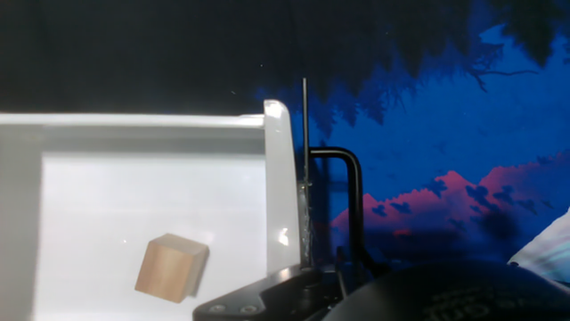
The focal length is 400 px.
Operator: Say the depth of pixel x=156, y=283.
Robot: 0.249 m.
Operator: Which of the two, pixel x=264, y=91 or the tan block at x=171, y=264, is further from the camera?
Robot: Pixel x=264, y=91.
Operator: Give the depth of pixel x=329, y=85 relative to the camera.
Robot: 0.363 m.
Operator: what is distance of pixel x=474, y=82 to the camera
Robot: 0.357 m.
